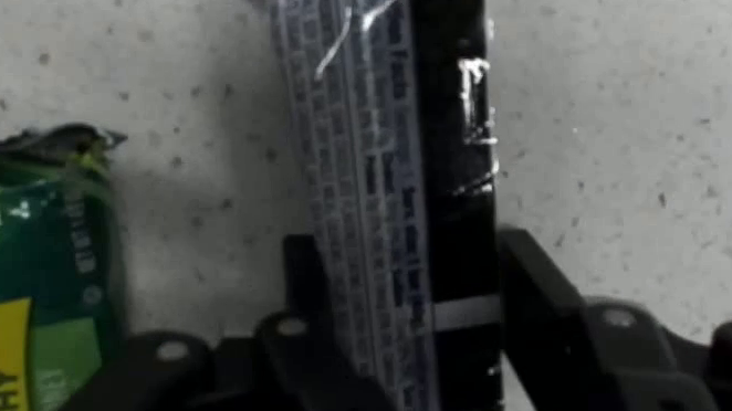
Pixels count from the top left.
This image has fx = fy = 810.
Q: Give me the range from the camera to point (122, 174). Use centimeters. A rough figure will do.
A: That's 16 cm.
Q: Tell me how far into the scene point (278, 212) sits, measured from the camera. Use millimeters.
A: Its depth is about 166 mm.
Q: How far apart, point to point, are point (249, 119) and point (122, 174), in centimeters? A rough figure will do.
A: approx 3 cm
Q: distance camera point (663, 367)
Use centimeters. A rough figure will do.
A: 12 cm.
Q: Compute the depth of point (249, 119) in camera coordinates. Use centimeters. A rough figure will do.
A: Roughly 16 cm from the viewpoint.
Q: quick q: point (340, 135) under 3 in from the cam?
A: no
